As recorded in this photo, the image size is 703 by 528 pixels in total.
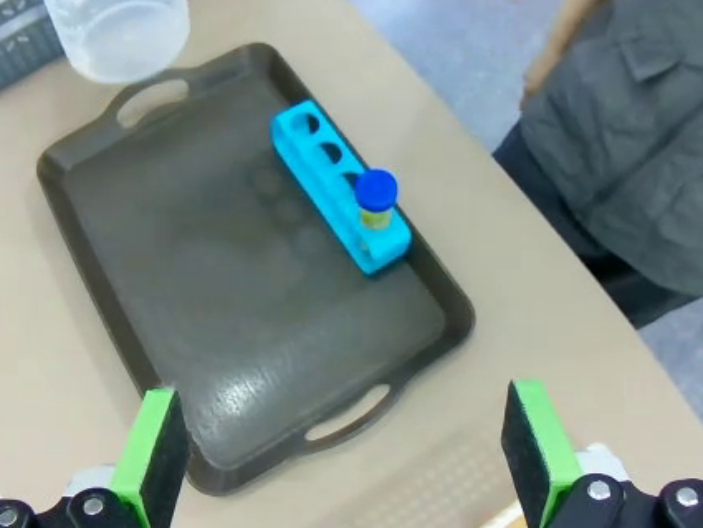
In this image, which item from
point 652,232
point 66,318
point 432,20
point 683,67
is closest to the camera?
point 683,67

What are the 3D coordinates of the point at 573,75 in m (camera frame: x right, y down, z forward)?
(0.247, -0.206, 0.613)

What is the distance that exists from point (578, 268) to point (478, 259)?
10.4 cm

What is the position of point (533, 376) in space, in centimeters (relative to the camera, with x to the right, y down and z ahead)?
(16.8, 10.5, 53.3)

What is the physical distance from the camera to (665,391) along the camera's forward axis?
1.738 feet

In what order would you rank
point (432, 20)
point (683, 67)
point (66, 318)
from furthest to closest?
point (432, 20) → point (66, 318) → point (683, 67)

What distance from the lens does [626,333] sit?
54.9cm

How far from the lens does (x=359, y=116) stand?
2.046ft

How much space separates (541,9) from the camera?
1.923m

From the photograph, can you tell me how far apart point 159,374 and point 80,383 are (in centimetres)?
8.0

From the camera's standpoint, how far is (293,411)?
1.676 ft

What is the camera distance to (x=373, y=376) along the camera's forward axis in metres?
0.523

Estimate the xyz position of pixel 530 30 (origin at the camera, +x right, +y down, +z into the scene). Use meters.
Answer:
(0.612, -0.784, 1.875)

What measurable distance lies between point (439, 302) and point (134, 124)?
0.367 meters

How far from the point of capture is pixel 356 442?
0.507 meters

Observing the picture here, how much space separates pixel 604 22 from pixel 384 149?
0.950ft

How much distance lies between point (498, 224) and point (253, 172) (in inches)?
9.81

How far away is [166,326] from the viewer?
0.529 m

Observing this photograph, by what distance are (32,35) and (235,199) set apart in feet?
1.034

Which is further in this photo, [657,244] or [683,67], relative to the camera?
[657,244]

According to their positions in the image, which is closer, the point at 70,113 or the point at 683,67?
the point at 683,67

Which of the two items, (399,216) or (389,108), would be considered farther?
(389,108)

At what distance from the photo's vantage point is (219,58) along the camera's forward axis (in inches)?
24.18
